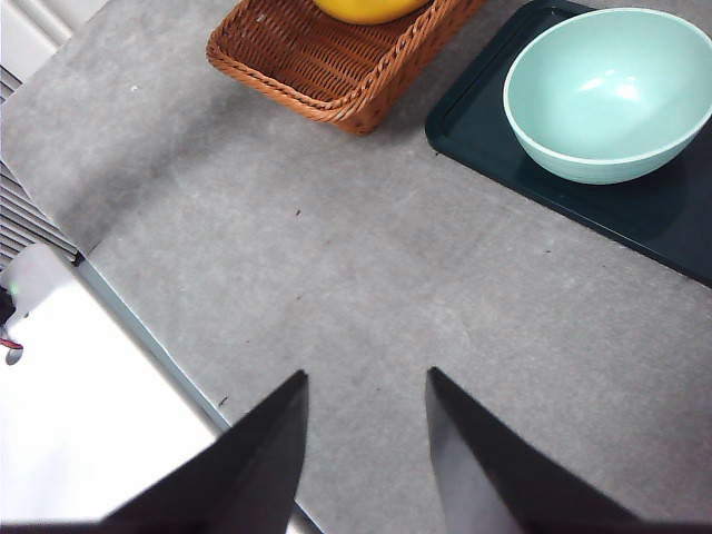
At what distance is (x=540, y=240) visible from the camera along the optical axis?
1.098ft

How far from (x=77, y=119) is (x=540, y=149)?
1.693ft

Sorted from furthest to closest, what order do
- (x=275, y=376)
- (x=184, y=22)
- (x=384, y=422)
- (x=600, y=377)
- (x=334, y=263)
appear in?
(x=184, y=22), (x=334, y=263), (x=275, y=376), (x=384, y=422), (x=600, y=377)

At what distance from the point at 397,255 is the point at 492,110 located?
0.138 m

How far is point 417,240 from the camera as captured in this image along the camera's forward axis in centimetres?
36.4

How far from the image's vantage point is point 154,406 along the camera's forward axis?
0.376 metres

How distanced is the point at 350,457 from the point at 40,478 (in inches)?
9.88

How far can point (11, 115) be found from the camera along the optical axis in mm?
621

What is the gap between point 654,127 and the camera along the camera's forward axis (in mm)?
332

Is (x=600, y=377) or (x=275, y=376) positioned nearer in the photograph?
(x=600, y=377)

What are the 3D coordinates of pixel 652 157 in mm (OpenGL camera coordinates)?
(158, 59, -276)

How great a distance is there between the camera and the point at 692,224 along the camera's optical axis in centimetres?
30.5

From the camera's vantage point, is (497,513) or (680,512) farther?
(680,512)

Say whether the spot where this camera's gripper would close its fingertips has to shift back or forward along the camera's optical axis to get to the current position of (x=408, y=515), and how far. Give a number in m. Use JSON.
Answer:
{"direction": "forward", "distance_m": 0.167}

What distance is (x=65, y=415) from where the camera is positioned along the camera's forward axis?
1.309ft

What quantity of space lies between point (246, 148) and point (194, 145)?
0.204 ft

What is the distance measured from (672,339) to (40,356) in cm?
47.9

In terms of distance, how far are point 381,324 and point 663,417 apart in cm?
17.2

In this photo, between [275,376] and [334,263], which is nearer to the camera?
[275,376]

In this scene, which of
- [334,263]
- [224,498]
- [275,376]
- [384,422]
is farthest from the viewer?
[334,263]

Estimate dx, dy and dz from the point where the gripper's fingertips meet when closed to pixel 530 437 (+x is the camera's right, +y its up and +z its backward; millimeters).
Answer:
(93, -69, -164)

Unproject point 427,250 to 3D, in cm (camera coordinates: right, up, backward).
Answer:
(4.5, 1.0, -35.8)

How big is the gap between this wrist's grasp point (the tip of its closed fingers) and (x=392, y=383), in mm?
208

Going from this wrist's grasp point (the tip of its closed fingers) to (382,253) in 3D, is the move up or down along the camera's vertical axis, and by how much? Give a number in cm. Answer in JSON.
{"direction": "up", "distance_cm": 3.9}

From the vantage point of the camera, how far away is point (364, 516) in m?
0.298

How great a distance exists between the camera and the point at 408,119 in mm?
415

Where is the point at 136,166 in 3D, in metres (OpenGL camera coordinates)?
(-0.228, 0.099, -0.502)
